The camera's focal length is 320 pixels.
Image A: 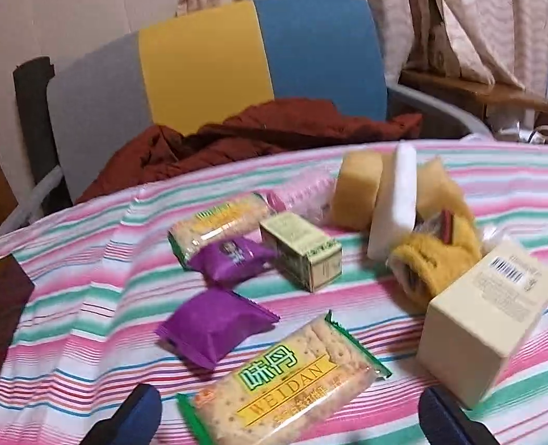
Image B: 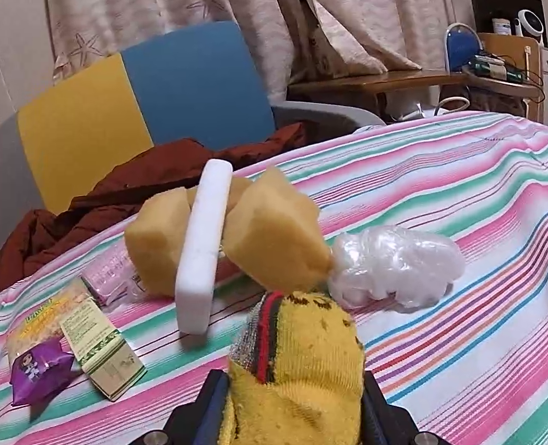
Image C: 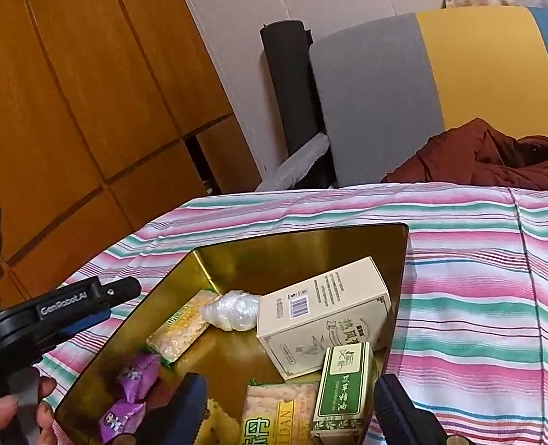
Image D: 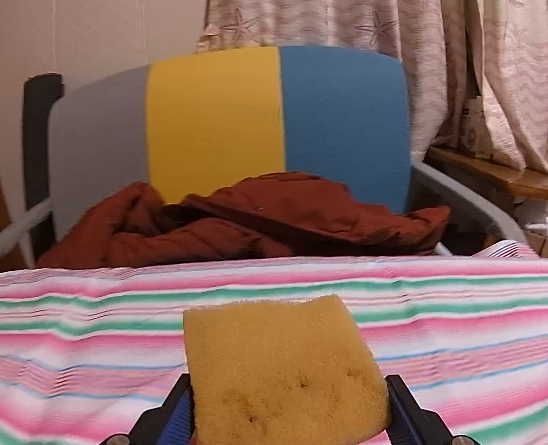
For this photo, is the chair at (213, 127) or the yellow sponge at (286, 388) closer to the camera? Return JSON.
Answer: {"estimate": "yellow sponge"}
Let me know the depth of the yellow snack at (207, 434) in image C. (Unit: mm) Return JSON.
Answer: {"estimate_mm": 149}
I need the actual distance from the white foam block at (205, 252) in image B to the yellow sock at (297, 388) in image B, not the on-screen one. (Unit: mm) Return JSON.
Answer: {"estimate_mm": 85}
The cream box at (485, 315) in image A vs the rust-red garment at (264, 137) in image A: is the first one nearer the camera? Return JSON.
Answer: {"estimate": true}
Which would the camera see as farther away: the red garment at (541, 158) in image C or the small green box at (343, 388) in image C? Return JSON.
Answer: {"estimate": "red garment"}
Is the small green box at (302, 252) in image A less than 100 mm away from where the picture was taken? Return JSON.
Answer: {"estimate": false}
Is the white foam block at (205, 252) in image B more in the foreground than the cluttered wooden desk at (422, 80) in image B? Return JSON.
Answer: {"estimate": true}
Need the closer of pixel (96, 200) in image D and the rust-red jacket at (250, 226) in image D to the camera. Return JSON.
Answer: {"estimate": "rust-red jacket at (250, 226) in image D"}
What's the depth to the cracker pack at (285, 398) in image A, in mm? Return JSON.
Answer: {"estimate_mm": 144}
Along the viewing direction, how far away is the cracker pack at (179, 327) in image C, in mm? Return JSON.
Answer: {"estimate_mm": 312}
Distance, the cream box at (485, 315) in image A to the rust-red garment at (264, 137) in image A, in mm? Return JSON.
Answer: {"estimate_mm": 512}
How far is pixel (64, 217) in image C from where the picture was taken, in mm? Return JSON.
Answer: {"estimate_mm": 749}
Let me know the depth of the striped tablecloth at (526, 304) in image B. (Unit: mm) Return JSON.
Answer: {"estimate_mm": 132}
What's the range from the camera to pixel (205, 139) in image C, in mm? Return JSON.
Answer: {"estimate_mm": 1263}
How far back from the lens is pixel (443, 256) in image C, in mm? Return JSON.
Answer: {"estimate_mm": 283}
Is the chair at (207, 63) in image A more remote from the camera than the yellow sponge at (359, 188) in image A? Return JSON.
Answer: {"estimate": true}
